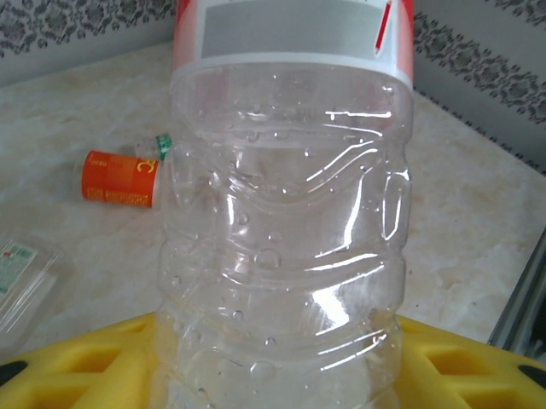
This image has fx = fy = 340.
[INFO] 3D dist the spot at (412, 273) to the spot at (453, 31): 53 cm
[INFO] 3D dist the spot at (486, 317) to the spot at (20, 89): 72 cm
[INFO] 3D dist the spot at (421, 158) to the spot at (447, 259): 20 cm
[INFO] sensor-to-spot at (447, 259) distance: 45 cm
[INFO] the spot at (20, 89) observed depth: 50 cm
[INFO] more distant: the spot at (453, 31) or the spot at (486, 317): The spot at (453, 31)
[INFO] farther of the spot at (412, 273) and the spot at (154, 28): The spot at (154, 28)
